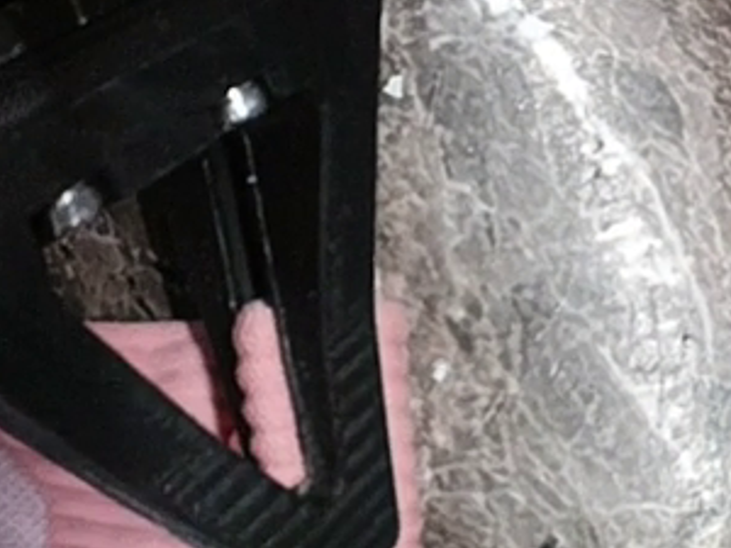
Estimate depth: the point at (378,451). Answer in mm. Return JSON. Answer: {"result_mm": 105}
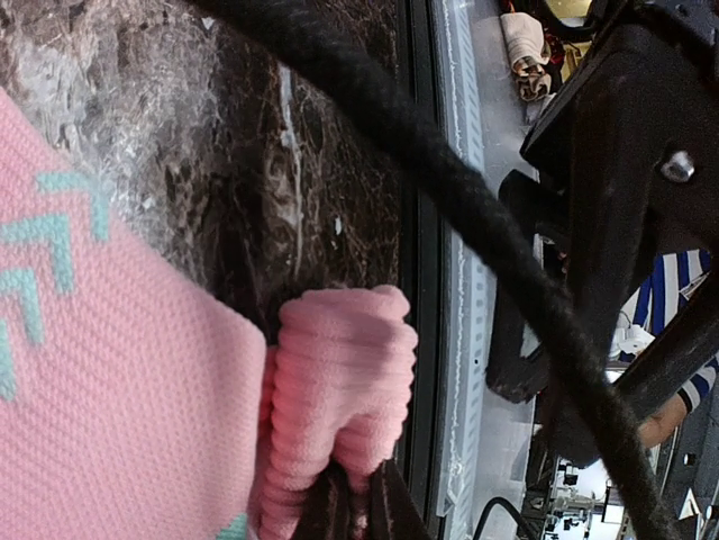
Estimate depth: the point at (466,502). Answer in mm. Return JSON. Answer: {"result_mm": 238}
